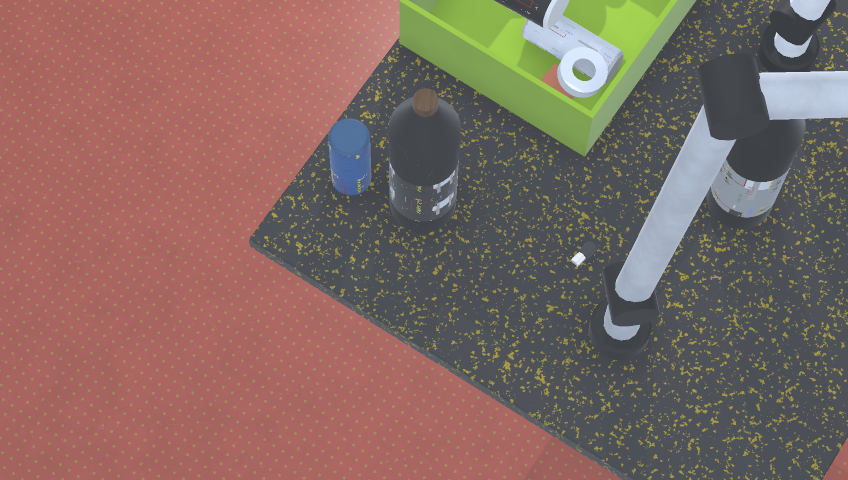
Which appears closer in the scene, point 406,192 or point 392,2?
point 406,192

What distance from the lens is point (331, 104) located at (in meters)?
3.532

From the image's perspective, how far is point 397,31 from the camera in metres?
3.587

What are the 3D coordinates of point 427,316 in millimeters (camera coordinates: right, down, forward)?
(5, 99, 2585)

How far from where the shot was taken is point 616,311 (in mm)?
2417

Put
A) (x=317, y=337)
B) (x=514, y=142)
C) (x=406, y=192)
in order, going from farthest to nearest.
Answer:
(x=317, y=337) > (x=514, y=142) > (x=406, y=192)

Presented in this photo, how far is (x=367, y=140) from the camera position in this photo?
8.304 feet

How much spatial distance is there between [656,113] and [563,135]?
0.453 feet

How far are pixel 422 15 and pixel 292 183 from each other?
281 mm

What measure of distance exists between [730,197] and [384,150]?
46.4 centimetres

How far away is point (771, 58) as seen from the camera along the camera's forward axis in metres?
2.691

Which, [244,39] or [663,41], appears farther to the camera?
[244,39]

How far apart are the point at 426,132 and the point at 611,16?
47.8cm

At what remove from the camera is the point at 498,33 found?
2735 mm

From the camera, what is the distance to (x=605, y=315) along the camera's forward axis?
2527 mm

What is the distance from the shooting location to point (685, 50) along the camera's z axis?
8.963 ft

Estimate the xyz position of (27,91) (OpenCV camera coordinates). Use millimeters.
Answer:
(-702, -263, 3535)

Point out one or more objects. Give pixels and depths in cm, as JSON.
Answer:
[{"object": "bottle", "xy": [423, 162], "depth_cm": 241.7}, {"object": "plug", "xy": [584, 253], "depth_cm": 260.4}]
